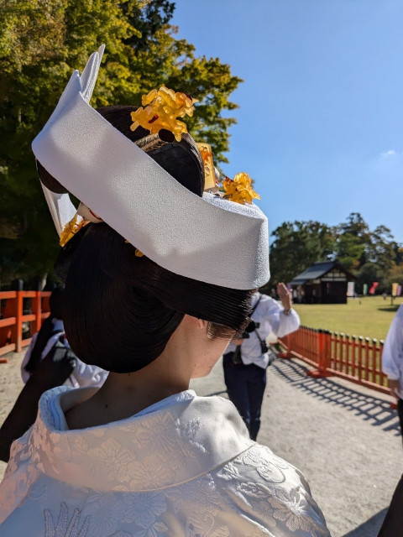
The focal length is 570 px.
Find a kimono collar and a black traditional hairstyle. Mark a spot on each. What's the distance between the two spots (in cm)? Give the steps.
Kimono collar: pixel (138, 444), depth ≈ 67.1 cm
Black traditional hairstyle: pixel (136, 285), depth ≈ 70.3 cm
Gap in the image plane ≈ 18.6 cm
Depth gap = 70.3 − 67.1 = 3.2 cm
Straight-line distance = √(gap in the image plane² + depth gap²) = √(18.6² + 3.2²) = 18.9 cm
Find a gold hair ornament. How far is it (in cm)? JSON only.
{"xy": [164, 112], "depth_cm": 70.3}
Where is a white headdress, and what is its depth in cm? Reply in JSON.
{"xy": [146, 195], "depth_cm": 66.0}
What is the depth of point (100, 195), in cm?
67.0
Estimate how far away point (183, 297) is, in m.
0.711
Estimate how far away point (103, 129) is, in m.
0.654
